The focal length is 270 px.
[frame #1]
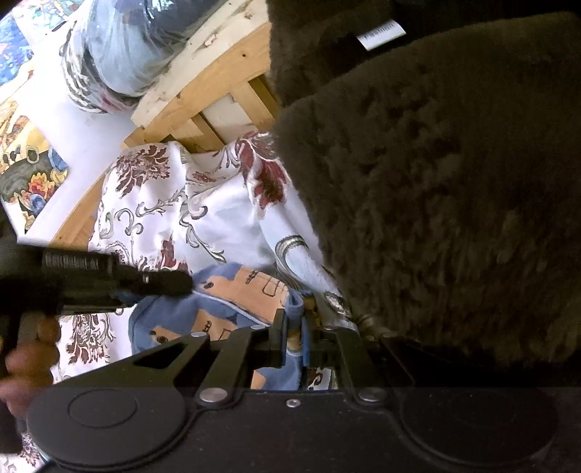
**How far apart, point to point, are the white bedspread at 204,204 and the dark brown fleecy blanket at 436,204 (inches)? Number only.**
9.7

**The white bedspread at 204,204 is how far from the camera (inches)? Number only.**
10.7

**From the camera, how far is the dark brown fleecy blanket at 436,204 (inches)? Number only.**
2.7

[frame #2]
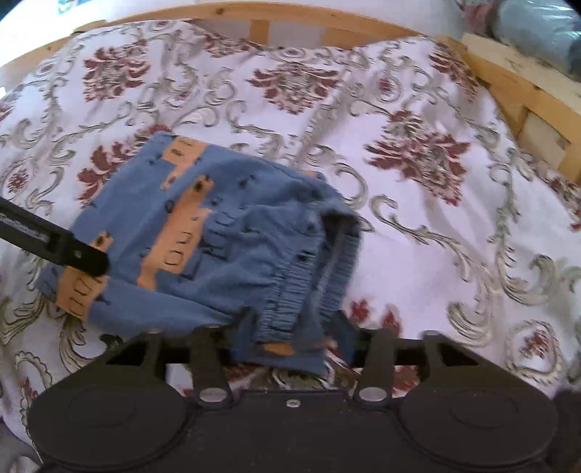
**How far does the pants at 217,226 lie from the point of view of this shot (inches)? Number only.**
7.2

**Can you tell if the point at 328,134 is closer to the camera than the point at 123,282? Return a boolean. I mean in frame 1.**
True

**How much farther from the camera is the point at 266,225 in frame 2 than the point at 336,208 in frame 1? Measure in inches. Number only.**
3.3

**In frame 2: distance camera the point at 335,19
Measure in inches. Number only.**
19.9

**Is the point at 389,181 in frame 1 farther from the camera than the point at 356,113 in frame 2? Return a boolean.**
False

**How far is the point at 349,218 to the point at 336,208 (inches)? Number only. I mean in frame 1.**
0.3

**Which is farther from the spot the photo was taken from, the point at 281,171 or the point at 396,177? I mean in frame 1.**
point at 281,171

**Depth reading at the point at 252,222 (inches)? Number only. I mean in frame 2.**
7.2

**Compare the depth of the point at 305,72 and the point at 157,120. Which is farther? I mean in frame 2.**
point at 305,72

